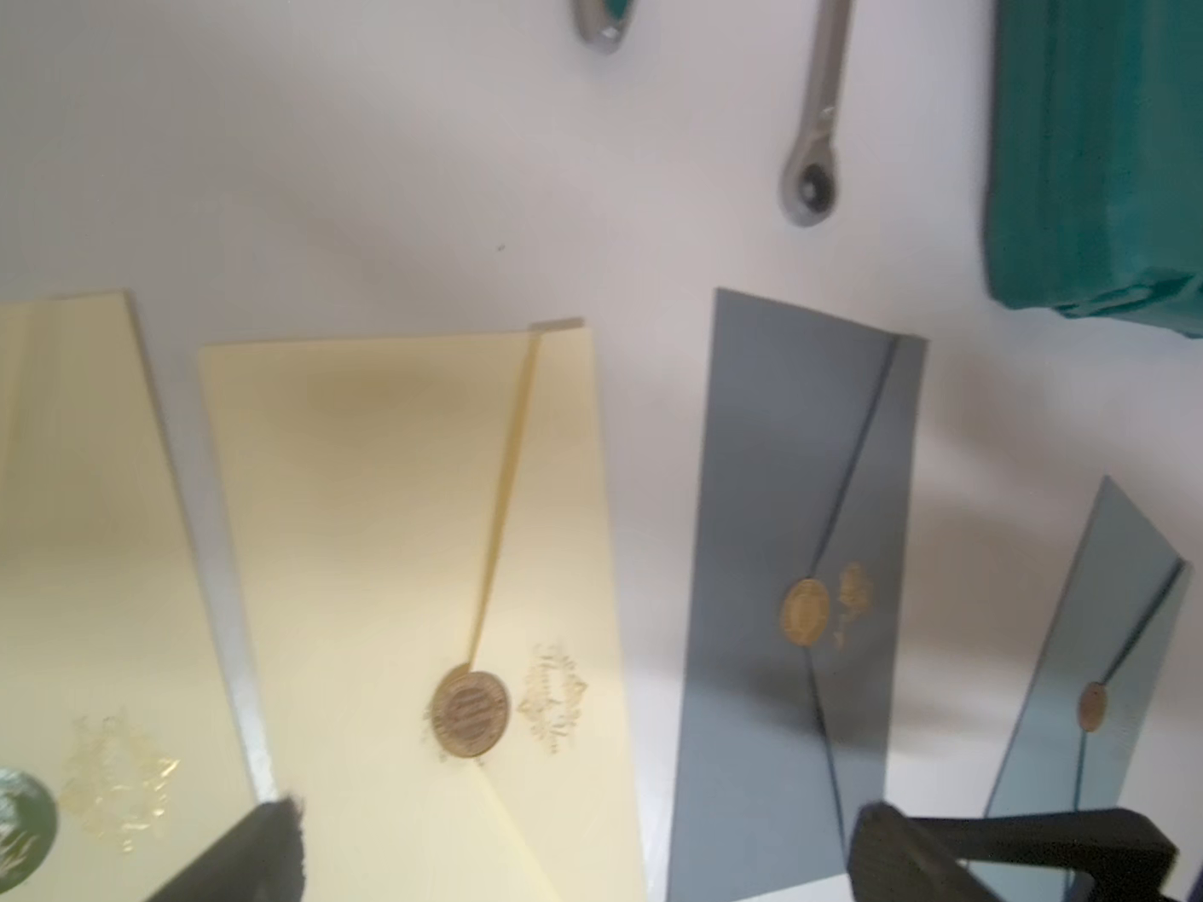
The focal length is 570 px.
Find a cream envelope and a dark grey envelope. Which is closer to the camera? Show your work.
Cream envelope: pixel (412, 459), depth ≈ 16.9 cm
Dark grey envelope: pixel (815, 381), depth ≈ 22.6 cm
Depths: 16.9 < 22.6
Closer to the camera: cream envelope
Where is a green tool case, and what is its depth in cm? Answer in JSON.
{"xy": [1185, 118], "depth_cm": 22.4}
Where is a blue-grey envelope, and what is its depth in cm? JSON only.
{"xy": [1066, 765], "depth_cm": 31.3}
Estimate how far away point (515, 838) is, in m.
0.190
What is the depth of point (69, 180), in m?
0.135
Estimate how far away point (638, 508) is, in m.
0.199
